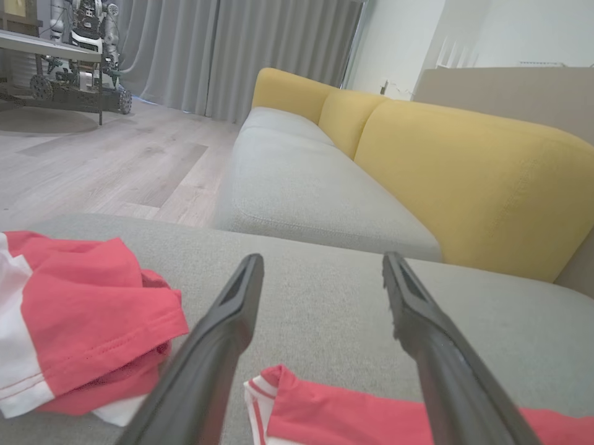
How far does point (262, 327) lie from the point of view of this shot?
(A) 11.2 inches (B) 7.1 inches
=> (A)
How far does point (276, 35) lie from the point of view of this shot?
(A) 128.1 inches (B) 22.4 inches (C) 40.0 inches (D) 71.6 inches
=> (A)
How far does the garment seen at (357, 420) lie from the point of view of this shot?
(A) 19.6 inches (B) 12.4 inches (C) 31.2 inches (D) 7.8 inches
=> (D)
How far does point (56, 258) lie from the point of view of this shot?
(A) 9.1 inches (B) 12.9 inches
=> (A)
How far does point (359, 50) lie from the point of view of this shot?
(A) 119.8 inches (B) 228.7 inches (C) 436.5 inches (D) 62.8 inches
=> (A)
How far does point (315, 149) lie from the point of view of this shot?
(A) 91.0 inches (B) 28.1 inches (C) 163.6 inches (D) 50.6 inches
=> (D)
